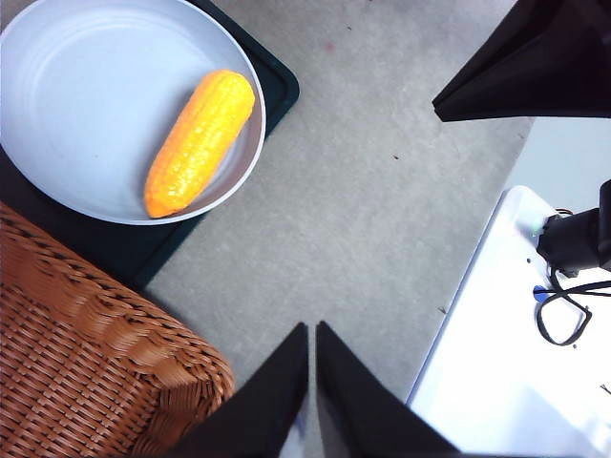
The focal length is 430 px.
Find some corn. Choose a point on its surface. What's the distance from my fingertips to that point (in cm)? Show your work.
Where the fingertips would meet: pixel (316, 333), depth ≈ 12.3 cm
Corn: pixel (208, 124), depth ≈ 34.4 cm
Forward = object depth - fingertip depth = 34.4 - 12.3 = 22.1 cm
Right of the fingertips ≈ -8.4 cm
Down from the fingertips ≈ -11.3 cm
Total distance = sqrt(forward^2 + right^2 + down^2) = sqrt(22.1^2 + (-8.4)^2 + (-11.3)^2) = 26.2 cm
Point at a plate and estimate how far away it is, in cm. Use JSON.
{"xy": [100, 73], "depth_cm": 36.3}
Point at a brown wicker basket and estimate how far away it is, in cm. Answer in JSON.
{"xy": [105, 377], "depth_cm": 30.9}
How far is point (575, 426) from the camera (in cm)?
45.7
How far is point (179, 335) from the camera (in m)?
0.284
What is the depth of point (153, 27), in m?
0.388
